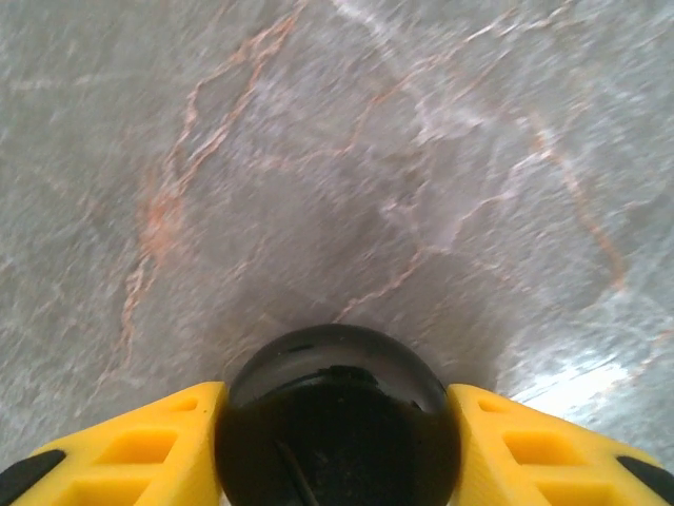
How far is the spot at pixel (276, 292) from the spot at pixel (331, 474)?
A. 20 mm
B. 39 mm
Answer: B
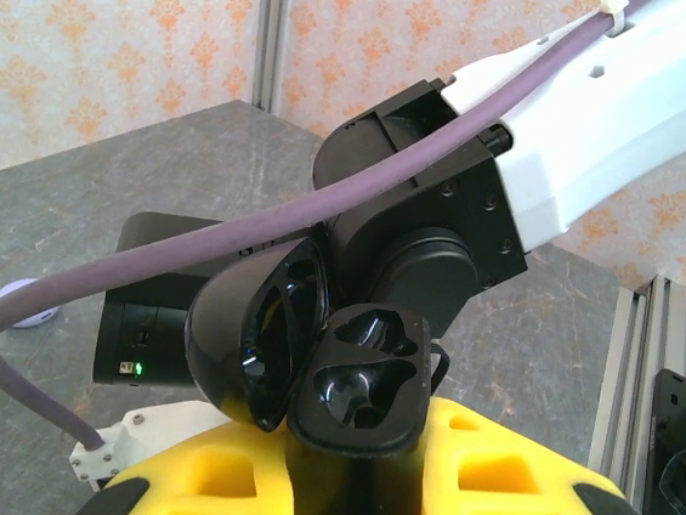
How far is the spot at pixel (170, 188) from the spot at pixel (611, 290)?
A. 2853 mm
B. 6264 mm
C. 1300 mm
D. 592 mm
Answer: D
